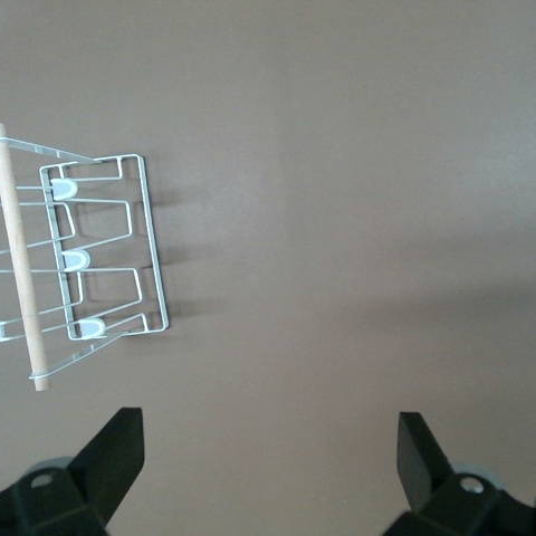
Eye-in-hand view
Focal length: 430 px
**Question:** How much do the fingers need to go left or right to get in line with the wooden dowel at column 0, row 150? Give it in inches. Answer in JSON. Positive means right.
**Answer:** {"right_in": -10}

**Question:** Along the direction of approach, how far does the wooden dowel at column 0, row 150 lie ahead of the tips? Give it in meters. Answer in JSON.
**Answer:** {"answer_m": 0.23}

